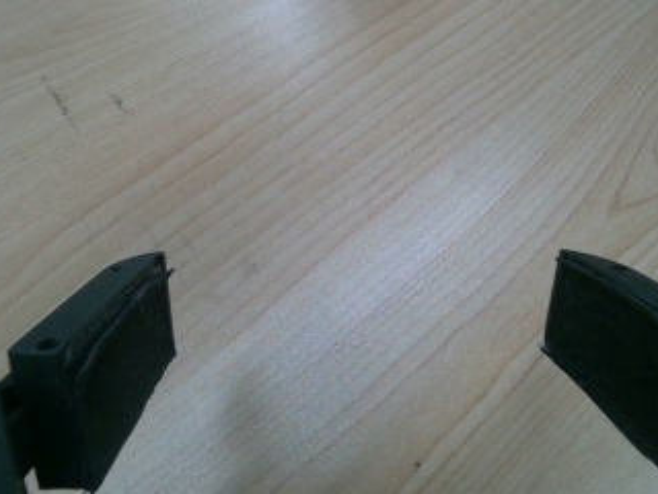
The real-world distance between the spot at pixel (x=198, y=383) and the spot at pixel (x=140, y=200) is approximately 3.0 inches.
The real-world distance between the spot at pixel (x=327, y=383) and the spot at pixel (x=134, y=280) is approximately 3.1 inches.
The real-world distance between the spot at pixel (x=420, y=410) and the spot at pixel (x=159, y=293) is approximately 3.5 inches.
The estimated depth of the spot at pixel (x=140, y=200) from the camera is 6.7 inches.
